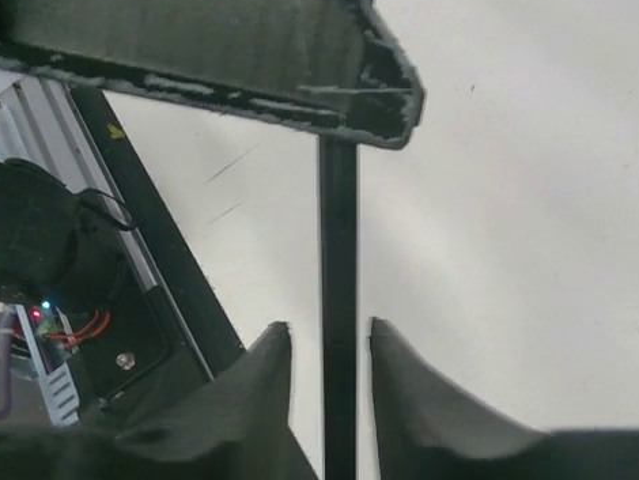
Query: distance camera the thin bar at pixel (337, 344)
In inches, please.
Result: The range from the camera to the thin bar at pixel (337, 344) is 4.2 in.
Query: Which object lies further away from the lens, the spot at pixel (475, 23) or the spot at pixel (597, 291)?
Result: From the camera's viewpoint, the farther of the spot at pixel (475, 23) and the spot at pixel (597, 291) is the spot at pixel (475, 23).
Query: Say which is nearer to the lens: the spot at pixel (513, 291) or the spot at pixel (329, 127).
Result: When the spot at pixel (513, 291) and the spot at pixel (329, 127) are compared by distance to the camera, the closer is the spot at pixel (329, 127).
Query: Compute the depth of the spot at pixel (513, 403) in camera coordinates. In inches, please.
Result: In this image, the depth of the spot at pixel (513, 403) is roughly 13.0 in.
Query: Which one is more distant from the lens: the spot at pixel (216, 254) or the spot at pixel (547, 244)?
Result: As for the spot at pixel (216, 254) and the spot at pixel (547, 244), the farther away is the spot at pixel (216, 254).
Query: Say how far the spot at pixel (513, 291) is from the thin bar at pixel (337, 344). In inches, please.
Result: From the spot at pixel (513, 291) to the thin bar at pixel (337, 344) it is 11.2 in.
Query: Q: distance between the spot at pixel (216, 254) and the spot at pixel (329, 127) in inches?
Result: Going straight from the spot at pixel (216, 254) to the spot at pixel (329, 127) covers 14.3 in.
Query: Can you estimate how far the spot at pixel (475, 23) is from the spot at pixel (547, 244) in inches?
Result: The spot at pixel (547, 244) and the spot at pixel (475, 23) are 8.6 in apart.
